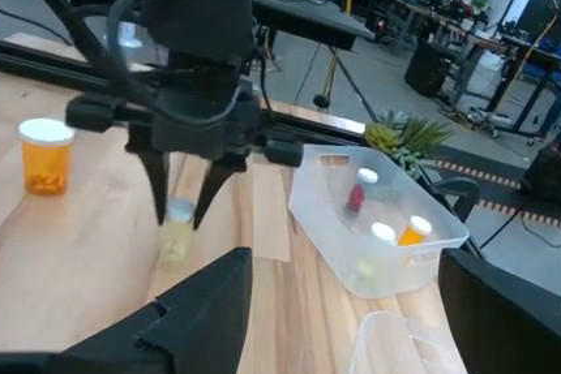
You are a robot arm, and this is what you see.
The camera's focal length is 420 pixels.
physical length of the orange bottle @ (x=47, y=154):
7.6 centimetres
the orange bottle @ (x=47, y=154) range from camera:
39.6 centimetres
